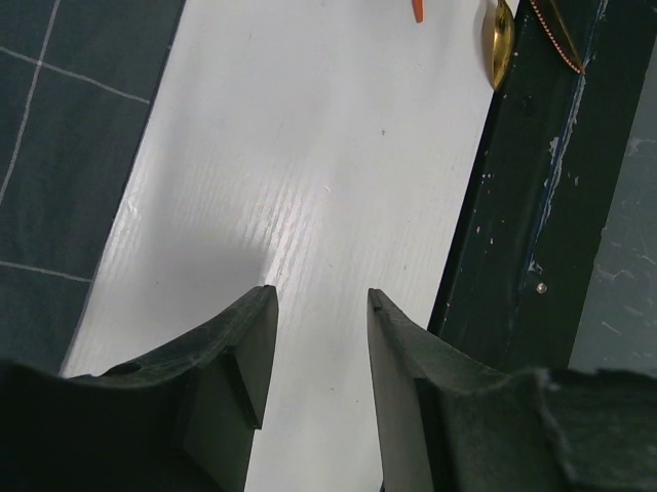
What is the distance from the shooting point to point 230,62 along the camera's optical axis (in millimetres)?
201

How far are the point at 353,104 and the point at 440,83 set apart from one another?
64 mm

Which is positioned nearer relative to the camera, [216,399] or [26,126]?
[216,399]

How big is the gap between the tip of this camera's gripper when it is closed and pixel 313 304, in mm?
85

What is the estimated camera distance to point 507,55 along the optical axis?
26.3cm

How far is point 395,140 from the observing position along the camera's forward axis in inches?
9.58

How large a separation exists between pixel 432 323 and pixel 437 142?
118 millimetres

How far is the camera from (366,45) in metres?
0.23

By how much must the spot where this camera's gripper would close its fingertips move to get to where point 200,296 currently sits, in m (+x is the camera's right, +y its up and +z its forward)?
(-0.064, -0.008, 0.058)

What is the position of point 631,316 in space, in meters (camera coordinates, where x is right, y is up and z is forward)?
(0.261, -0.058, 0.347)

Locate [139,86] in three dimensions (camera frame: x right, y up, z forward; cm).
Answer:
(-9.1, 7.7, 18.6)

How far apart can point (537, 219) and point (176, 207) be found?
24.6 cm

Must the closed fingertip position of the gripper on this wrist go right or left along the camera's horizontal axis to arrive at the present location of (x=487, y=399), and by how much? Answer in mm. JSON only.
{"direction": "right", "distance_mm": 18}

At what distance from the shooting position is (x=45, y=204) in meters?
0.18

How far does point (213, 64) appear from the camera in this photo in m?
0.20

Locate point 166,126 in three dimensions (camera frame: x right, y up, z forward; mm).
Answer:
(-80, 60, 193)

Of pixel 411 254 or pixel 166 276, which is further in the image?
pixel 411 254

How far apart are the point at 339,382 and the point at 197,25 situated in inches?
8.24

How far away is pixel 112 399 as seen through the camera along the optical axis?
0.04 m

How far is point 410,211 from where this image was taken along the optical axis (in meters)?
0.25

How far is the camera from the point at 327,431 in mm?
245

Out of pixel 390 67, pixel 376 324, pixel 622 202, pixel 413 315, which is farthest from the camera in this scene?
pixel 622 202

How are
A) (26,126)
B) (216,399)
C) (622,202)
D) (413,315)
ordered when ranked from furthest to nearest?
(622,202), (413,315), (26,126), (216,399)

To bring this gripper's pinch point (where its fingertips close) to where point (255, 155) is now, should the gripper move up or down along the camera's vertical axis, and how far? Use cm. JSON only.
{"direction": "up", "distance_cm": 6.6}

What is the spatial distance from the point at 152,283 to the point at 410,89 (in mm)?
183

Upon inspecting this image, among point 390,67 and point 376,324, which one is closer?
point 376,324
